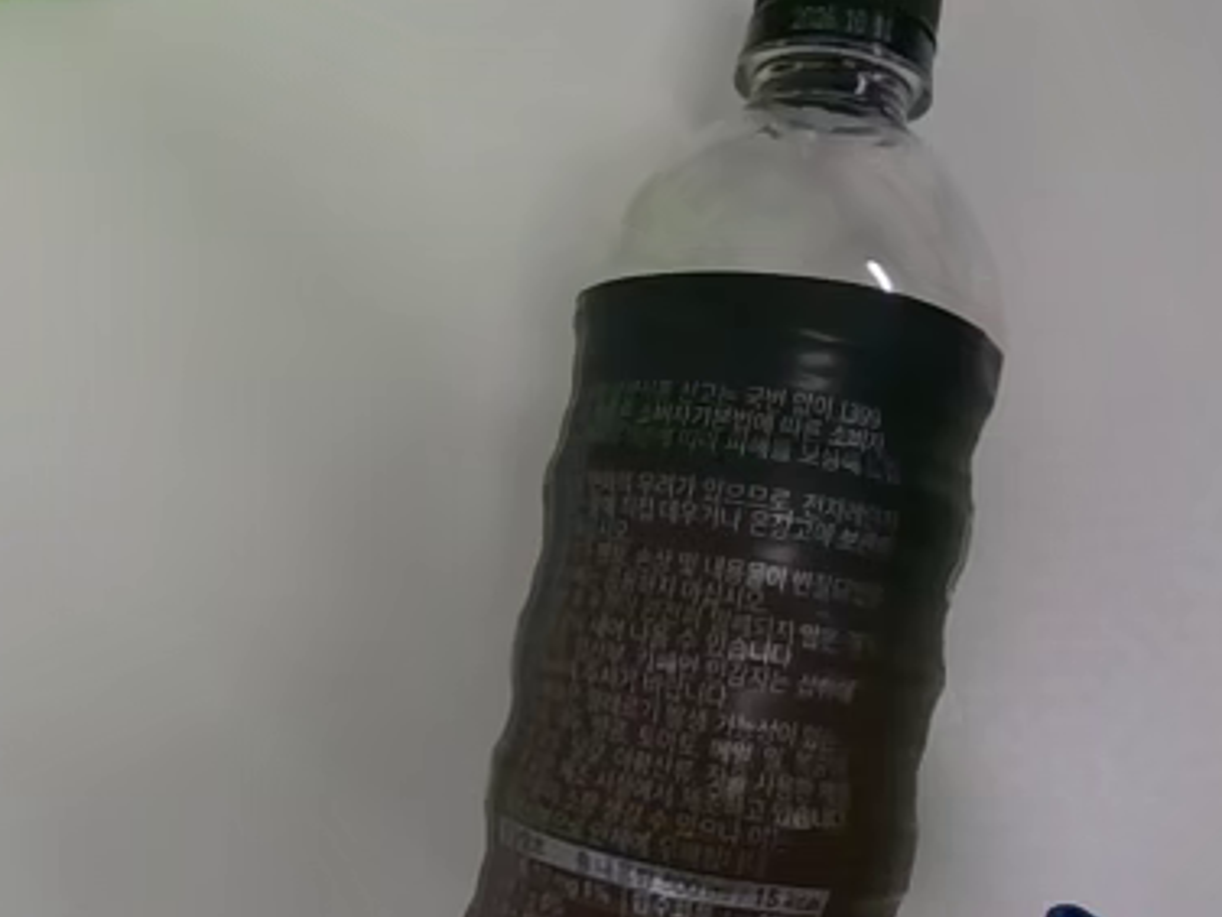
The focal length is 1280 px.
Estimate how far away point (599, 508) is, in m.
0.190
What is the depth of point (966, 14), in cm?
24.1
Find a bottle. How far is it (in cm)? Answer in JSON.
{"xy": [729, 691], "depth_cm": 17.8}
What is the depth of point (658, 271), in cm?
19.1
